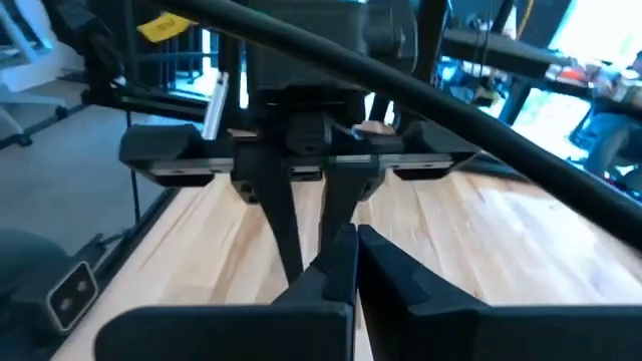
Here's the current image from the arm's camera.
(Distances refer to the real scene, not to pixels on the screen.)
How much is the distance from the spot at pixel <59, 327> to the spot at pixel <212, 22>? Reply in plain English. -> The vector from the spot at pixel <59, 327> to the spot at pixel <212, 22> has a length of 29.8 cm.
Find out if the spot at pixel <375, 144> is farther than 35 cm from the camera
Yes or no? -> No.
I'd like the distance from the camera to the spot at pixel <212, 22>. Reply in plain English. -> The camera sees the spot at pixel <212, 22> at a depth of 6.8 cm.
